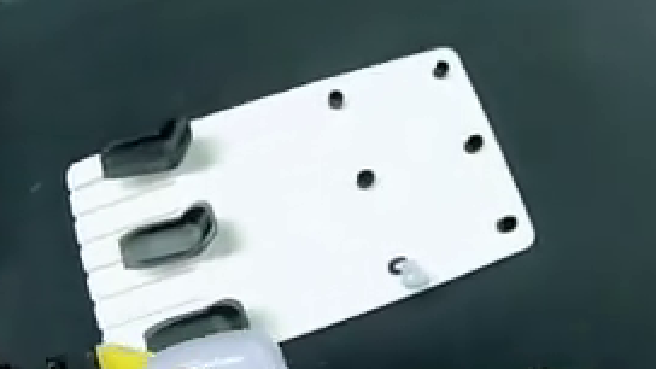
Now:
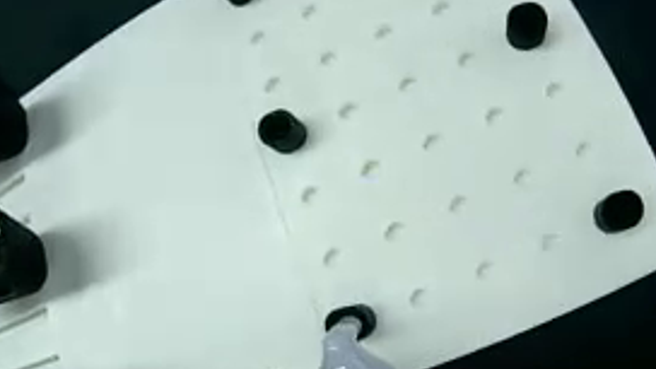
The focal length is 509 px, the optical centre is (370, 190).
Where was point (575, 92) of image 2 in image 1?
[491, 174]
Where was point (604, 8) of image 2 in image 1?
[506, 135]
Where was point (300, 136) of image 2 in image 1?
[373, 182]
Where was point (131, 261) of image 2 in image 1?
[268, 238]
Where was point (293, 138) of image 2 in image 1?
[370, 182]
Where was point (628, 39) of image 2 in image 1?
[515, 151]
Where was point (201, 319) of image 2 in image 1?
[318, 267]
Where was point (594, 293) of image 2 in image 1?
[496, 257]
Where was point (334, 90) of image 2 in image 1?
[388, 162]
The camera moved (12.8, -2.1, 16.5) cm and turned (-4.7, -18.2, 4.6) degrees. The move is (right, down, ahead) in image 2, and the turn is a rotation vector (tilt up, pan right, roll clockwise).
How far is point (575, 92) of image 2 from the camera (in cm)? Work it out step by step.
Same point in image 1: (491, 174)
Lens distortion: too large to triangulate
Estimated depth ≈ 14.2 cm
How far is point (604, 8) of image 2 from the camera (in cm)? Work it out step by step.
Same point in image 1: (506, 135)
Lens distortion: too large to triangulate
Estimated depth ≈ 15.0 cm
